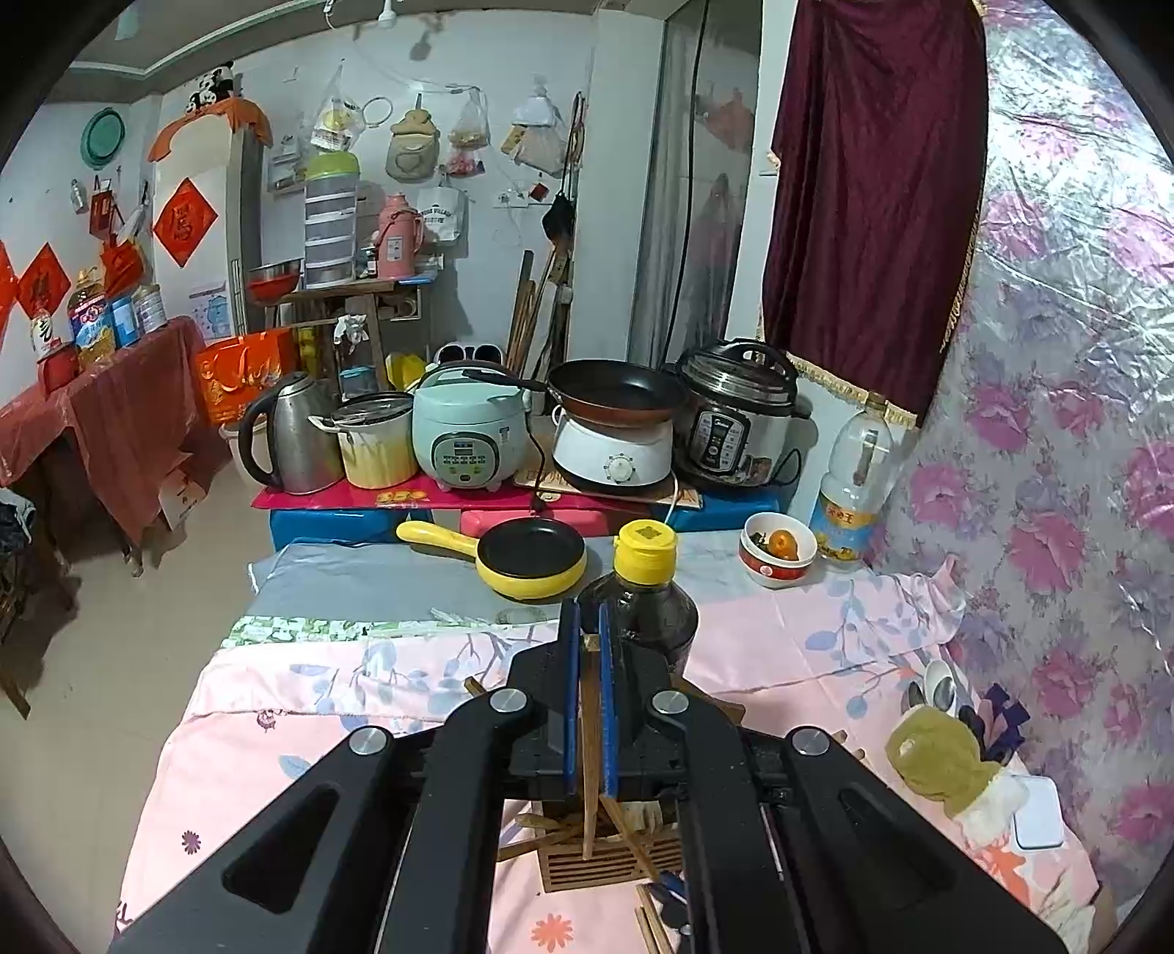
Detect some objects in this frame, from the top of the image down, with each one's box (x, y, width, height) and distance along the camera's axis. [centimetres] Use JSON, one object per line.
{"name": "silver pressure cooker", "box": [674, 339, 123, 148], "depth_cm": 78.2}
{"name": "black frying pan", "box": [465, 359, 223, 69], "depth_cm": 82.8}
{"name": "green rice cooker", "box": [412, 361, 117, 131], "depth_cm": 71.6}
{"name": "stainless steel kettle", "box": [238, 371, 105, 124], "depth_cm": 73.5}
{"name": "clear plastic bottle", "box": [809, 393, 84, 177], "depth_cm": 62.3}
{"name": "white red bowl", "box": [738, 511, 79, 78], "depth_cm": 59.1}
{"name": "yellow frying pan", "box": [396, 517, 190, 84], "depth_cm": 59.7}
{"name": "clear plastic bottle", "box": [579, 520, 120, 154], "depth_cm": 24.4}
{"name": "brown slatted basket", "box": [537, 825, 147, 68], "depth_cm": 22.3}

